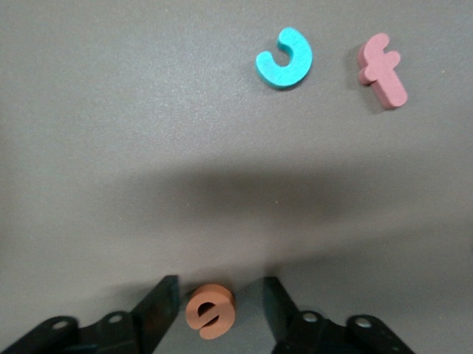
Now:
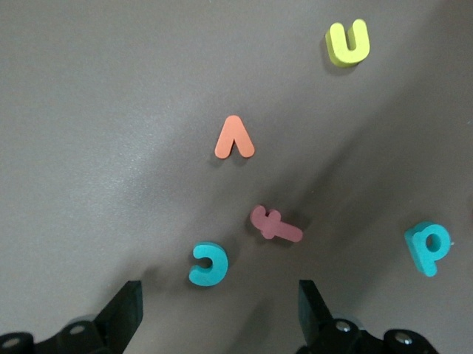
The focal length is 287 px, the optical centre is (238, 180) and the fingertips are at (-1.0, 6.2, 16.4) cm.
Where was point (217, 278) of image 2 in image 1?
[288, 79]
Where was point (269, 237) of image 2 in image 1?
[369, 78]
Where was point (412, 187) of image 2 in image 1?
out of view
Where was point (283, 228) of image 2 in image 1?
[390, 79]
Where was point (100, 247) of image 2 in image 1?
out of view
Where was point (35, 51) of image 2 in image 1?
out of view
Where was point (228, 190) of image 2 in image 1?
out of view
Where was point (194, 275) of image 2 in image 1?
[265, 61]
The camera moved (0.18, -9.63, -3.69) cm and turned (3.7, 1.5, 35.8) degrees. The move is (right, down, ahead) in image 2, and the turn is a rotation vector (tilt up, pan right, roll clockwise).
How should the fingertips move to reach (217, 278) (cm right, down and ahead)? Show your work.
In image 1: (288, 79)
Lens distortion: small
With the camera's turn undone = (288, 79) rotated by (-3.7, -1.5, -35.8) degrees = (218, 91)
Shift in y = 91 - 278 = -187 px
Pixels from centre = 91 - 180 = -89 px
Depth = (focal length · move down - pixels from centre · move ahead) / shift = (287 · (-9.63) - (-89) · (-3.69)) / (-187) = (-2763.81 - 328.41) / (-187) = -3092.22 / (-187) = 16.5 cm
Right of the camera = (x - centre x) · depth / focal length = (217 - 238) · 16.5 / 287 = -1.2 cm
Down from the camera = (y - centre y) · depth / focal length = (278 - 180) · 16.5 / 287 = 5.6 cm
Offset = (right, down, depth) - fingertips = (-1.2, 5.6, 16.5) - (-1.0, 6.2, 16.4) = (-0.2, -0.6, 0.1) cm
If I closed now, would that point be between the fingertips? yes
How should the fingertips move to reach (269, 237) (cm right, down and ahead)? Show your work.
In image 1: (369, 78)
Lens distortion: small
With the camera's turn undone = (369, 78) rotated by (-3.7, -1.5, -35.8) degrees = (282, 46)
Shift in y = 46 - 237 = -191 px
Pixels from centre = 46 - 180 = -134 px
Depth = (focal length · move down - pixels from centre · move ahead) / shift = (287 · (-9.63) - (-134) · (-3.69)) / (-191) = (-2763.81 - 494.46) / (-191) = -3258.27 / (-191) = 17.1 cm
Right of the camera = (x - centre x) · depth / focal length = (269 - 238) · 17.1 / 287 = 1.8 cm
Down from the camera = (y - centre y) · depth / focal length = (237 - 180) · 17.1 / 287 = 3.4 cm
Offset = (right, down, depth) - fingertips = (1.8, 3.4, 17.1) - (-1.0, 6.2, 16.4) = (2.8, -2.8, 0.7) cm
If I closed now, would that point be between the fingertips? no
